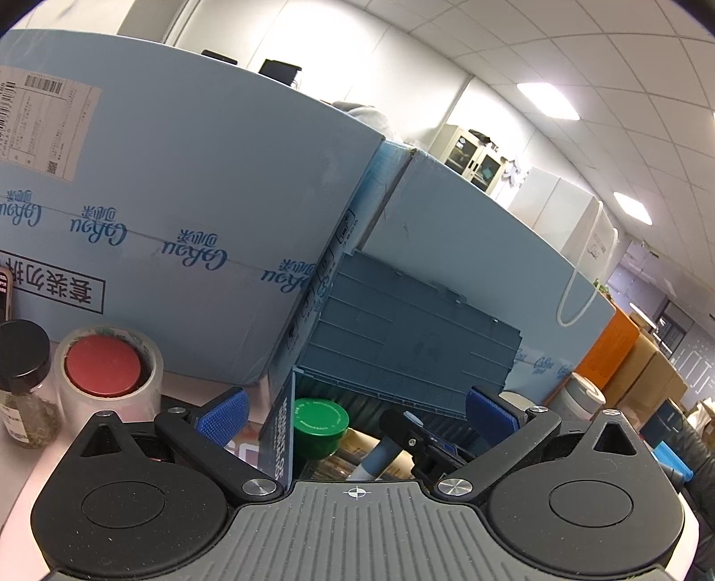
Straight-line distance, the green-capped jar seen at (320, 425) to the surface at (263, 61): 389 cm.
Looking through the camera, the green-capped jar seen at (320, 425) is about 23 cm away.
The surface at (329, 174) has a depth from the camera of 23 cm.
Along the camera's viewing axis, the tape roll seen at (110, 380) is 18 cm out.
